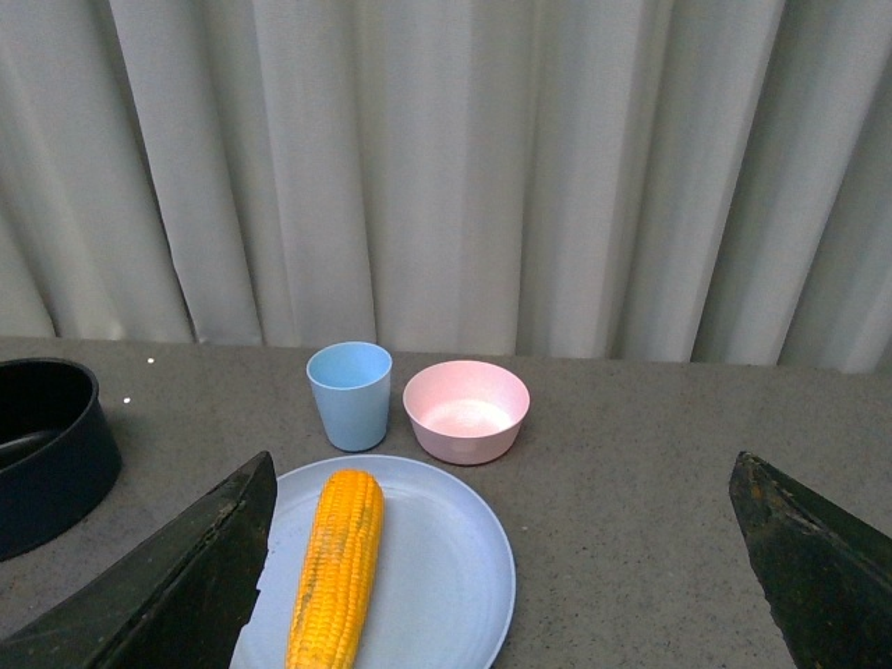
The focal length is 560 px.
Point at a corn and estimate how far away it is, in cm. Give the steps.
Position in the image: (344, 537)
Endpoints: (304, 565), (372, 579)
Apparent size = √((372 − 304)² + (579 − 565)²) = 69 px
True size ≈ 4.6 cm
Distance = focal length × true size / apparent size = 560 × 4.6 / 69 = 37.3 cm
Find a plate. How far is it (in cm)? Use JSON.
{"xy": [441, 606], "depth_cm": 38.4}
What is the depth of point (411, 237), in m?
0.616
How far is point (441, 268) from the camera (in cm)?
62.9
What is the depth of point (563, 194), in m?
0.595
